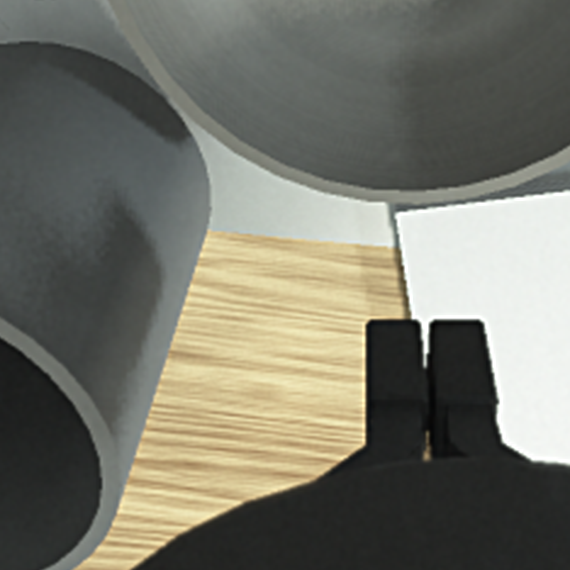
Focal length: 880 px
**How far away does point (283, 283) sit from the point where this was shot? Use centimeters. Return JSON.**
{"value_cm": 22.7}

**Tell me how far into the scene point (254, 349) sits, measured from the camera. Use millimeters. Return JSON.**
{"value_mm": 240}

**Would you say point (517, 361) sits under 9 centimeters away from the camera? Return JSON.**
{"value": false}

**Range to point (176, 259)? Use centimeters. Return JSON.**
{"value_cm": 17.9}

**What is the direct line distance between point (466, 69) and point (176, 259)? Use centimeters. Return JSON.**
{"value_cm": 7.2}

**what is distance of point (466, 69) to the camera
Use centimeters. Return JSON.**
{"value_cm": 18.1}

